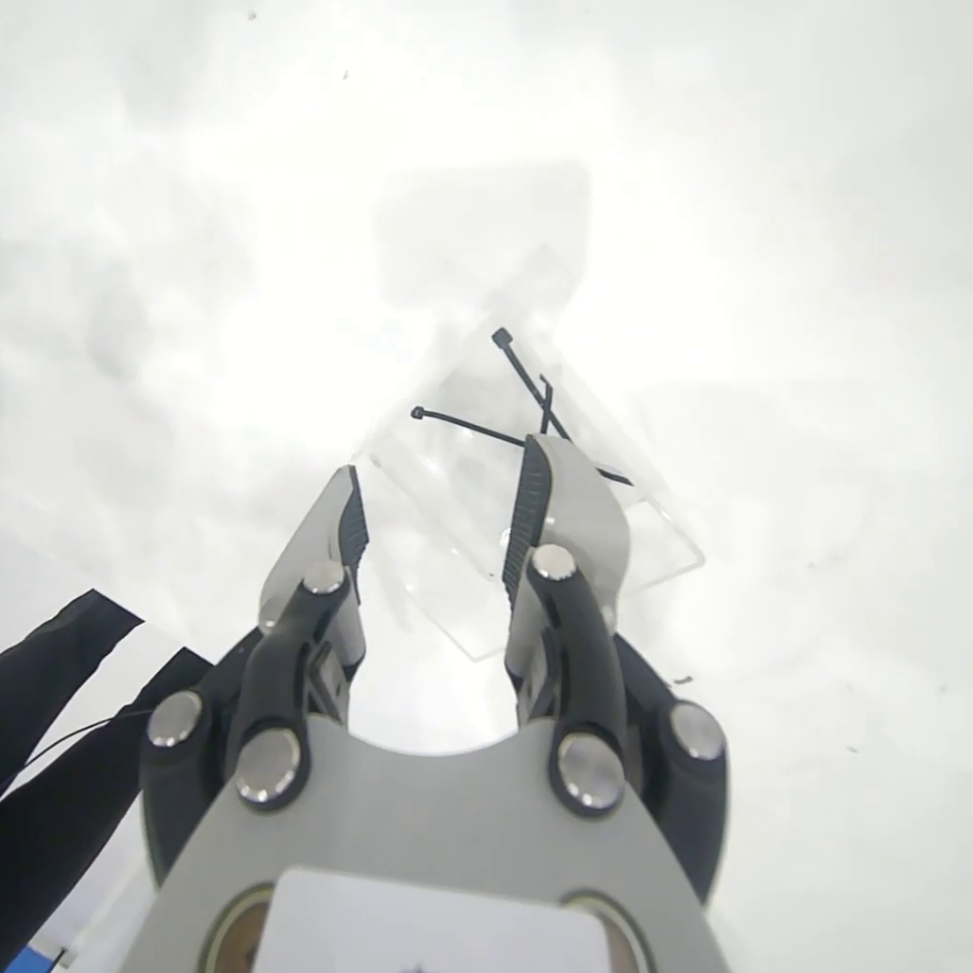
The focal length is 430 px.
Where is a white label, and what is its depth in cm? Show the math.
Position in the image: (340, 935)
Edge pixels: (263, 934), (604, 934)
Apparent span = 604 - 263 = 341 px
True span ≈ 3.7 cm
Distance = focal length × true span / apparent span = 430 × 3.7 / 341 = 4.7 cm
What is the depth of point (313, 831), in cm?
5.5
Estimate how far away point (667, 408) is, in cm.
14.4
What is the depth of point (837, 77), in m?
0.103
